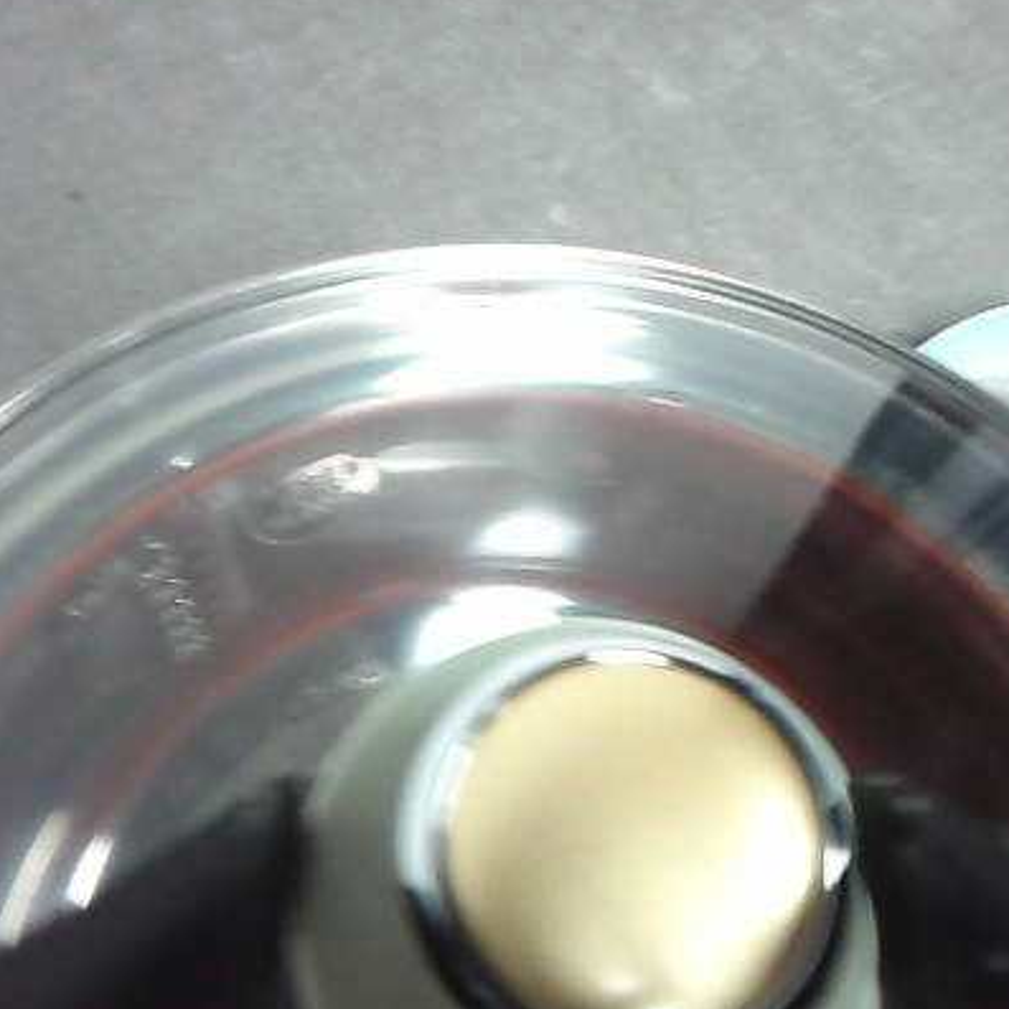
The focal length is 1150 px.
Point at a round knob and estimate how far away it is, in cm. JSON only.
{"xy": [639, 822], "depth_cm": 11.3}
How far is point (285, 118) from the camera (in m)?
0.402
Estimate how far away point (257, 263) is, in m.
0.374
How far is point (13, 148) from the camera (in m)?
0.381
